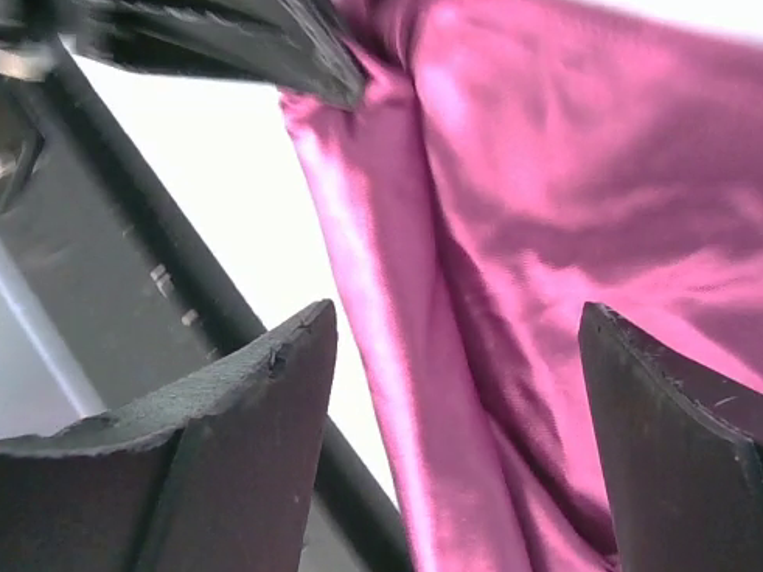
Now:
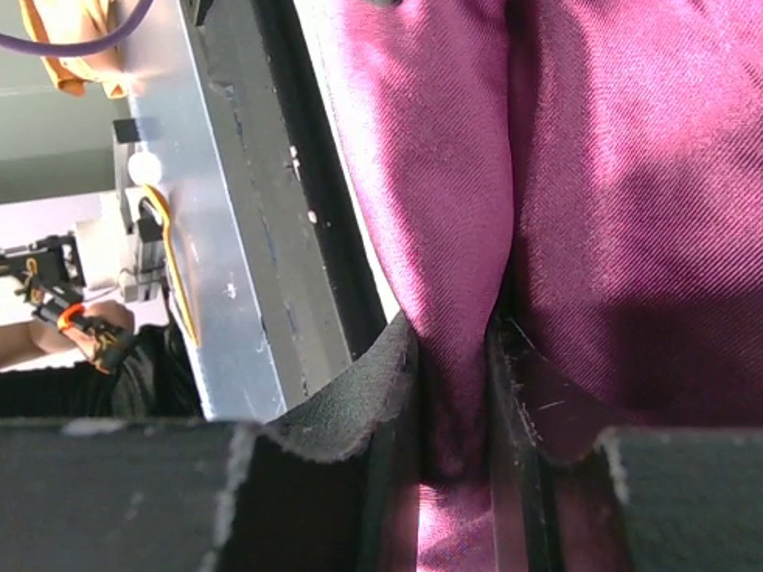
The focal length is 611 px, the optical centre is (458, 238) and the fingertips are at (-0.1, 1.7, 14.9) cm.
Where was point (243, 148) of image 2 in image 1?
[81, 302]
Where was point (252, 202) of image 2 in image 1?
[102, 346]
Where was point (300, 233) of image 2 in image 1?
[174, 343]
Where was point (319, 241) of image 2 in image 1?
[199, 339]
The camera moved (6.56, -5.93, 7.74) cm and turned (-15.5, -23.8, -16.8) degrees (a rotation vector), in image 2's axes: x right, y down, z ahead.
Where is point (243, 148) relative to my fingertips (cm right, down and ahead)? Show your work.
In image 1: (81, 302)
Lens distortion: small
Without the rotation = (81, 302) rotated by (15.5, 23.8, 16.8) degrees = (387, 74)
Parallax in x = 387 - 243 = 144 px
Pixels from centre = 387 - 458 = -71 px
Depth = (focal length * move right - pixels from centre * move ahead) / parallax = (611 * 6.56 - (-71) * 7.74) / 144 = (4008.16 - (-549.54)) / 144 = 4557.7 / 144 = 31.7 cm
Right of the camera = (x - centre x) * depth / focal length = (243 - 458) * 31.7 / 611 = -11.2 cm
Down from the camera = (y - centre y) * depth / focal length = (148 - 238) * 31.7 / 611 = -4.7 cm
From the fingertips = (right, down, depth) - fingertips = (-11.2, -4.7, 31.7) - (-0.1, 1.7, 14.9) = (-11.1, -6.4, 16.8) cm
Between the fingers? no
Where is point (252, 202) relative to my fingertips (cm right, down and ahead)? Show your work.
In image 1: (102, 346)
Lens distortion: small
Without the rotation = (102, 346) rotated by (15.5, 23.8, 16.8) degrees = (395, 117)
Parallax in x = 395 - 252 = 143 px
Pixels from centre = 395 - 458 = -63 px
Depth = (focal length * move right - pixels from centre * move ahead) / parallax = (611 * 6.56 - (-63) * 7.74) / 143 = (4008.16 - (-487.62)) / 143 = 4495.78 / 143 = 31.4 cm
Right of the camera = (x - centre x) * depth / focal length = (252 - 458) * 31.4 / 611 = -10.6 cm
Down from the camera = (y - centre y) * depth / focal length = (202 - 238) * 31.4 / 611 = -1.9 cm
From the fingertips = (right, down, depth) - fingertips = (-10.6, -1.9, 31.4) - (-0.1, 1.7, 14.9) = (-10.5, -3.6, 16.5) cm
Between the fingers? no
